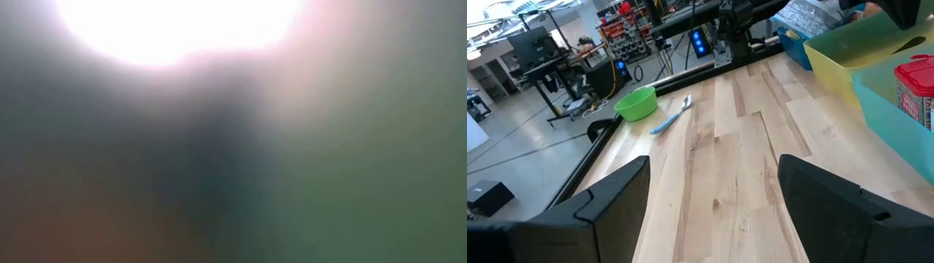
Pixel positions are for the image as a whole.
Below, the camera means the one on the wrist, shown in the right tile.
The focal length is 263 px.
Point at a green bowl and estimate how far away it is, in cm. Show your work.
Location: (635, 103)
Endpoints: (620, 114), (655, 95)
Size in pixels = √((655 − 620)² + (114 − 95)²) = 40 px
Physical size ≈ 10.5 cm
Distance from the camera = focal length × physical size ÷ size in pixels = 263 × 10.5 ÷ 40 = 69.0 cm
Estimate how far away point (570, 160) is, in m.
3.002
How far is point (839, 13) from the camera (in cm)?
53.7
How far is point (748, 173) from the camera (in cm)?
34.7
